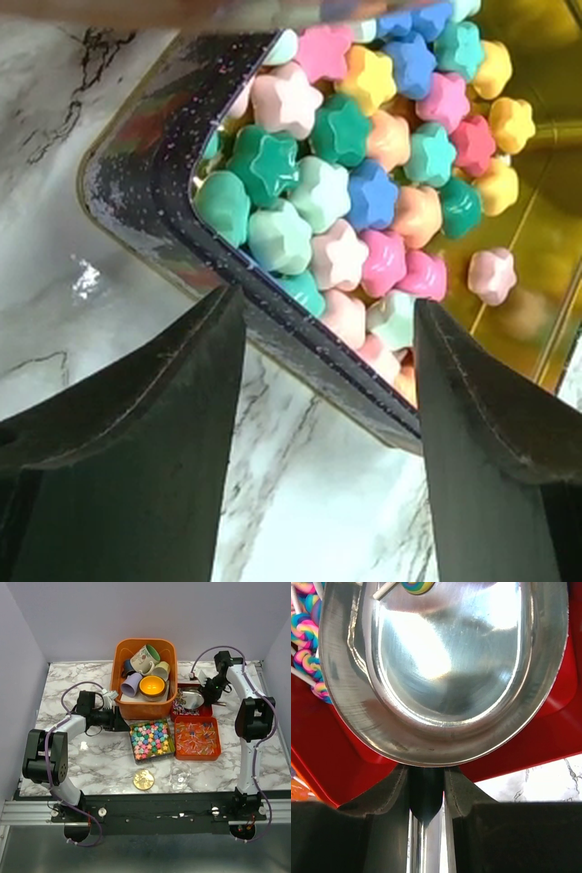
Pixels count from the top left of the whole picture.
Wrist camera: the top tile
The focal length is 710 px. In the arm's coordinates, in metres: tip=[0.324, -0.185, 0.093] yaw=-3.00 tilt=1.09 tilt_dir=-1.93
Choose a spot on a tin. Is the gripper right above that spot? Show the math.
Tin: at (143, 172)
Going straight down, the gripper lands at: (156, 294)
Offset right in the image ≈ -0.023 m
Offset up in the image ≈ 0.032 m
Image right, in the arm's axes = (cos(yaw), sin(yaw)) = (cos(-3.00), sin(-3.00)) = (-0.990, -0.141)
Image up, in the arm's axes = (-sin(yaw), cos(yaw)) = (0.141, -0.990)
Move = offset right · image right + offset up · image up = -0.023 · (-0.990, -0.141) + 0.032 · (0.141, -0.990) = (0.027, -0.028) m
Goal = tip + move = (0.324, -0.185) + (0.027, -0.028) = (0.351, -0.213) m
Length of the move = √(0.027² + (-0.028)²) = 0.039 m
Lined up (within 0.02 m)? 0.039 ≥ 0.02, so no
